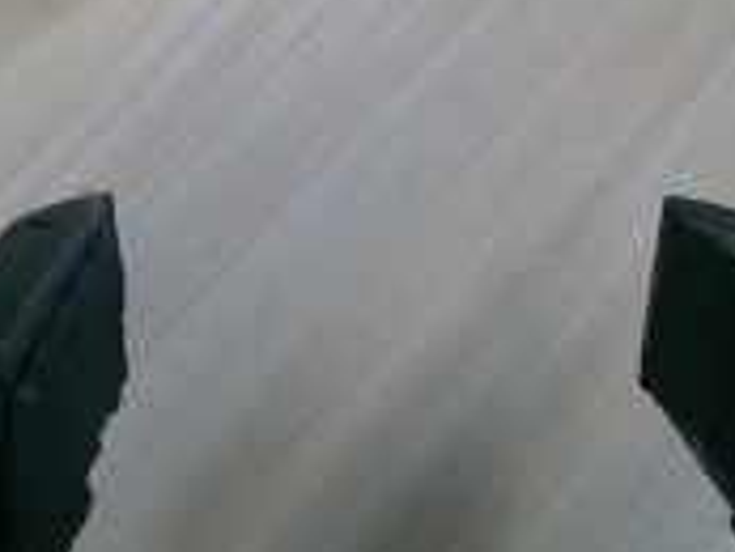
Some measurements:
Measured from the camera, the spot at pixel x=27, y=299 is 7.5 cm away.
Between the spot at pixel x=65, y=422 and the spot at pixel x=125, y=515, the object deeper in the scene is the spot at pixel x=125, y=515.
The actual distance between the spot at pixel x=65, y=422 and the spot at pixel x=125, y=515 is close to 5.2 cm.
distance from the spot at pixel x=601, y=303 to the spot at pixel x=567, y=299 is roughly 0.5 cm
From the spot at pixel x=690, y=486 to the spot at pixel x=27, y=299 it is 9.7 cm.
